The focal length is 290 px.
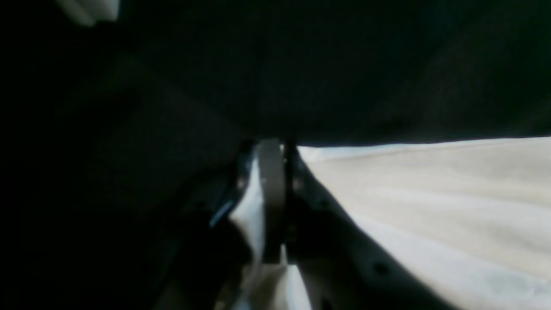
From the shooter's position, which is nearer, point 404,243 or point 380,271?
point 380,271

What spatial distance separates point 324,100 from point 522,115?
0.116 m

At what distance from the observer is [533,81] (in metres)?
0.175

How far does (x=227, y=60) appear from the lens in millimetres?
162

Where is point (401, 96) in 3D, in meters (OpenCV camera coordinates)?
(0.070, -0.032, 0.167)

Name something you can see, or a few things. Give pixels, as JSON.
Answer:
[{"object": "cream cloth", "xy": [453, 207]}]

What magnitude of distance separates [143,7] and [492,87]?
0.200 meters

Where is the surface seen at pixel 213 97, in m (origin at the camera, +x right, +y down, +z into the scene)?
(-0.034, -0.031, 0.159)

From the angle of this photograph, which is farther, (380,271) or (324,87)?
(324,87)

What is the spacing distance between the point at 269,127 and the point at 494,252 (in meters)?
0.128

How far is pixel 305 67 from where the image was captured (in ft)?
0.540

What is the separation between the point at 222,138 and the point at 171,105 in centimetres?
3.2

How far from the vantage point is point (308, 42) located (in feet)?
0.547

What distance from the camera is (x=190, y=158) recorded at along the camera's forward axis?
153 millimetres

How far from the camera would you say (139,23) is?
159mm

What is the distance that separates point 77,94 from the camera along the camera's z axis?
0.501 feet

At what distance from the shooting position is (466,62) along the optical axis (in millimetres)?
173

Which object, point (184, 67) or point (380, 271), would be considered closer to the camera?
point (380, 271)
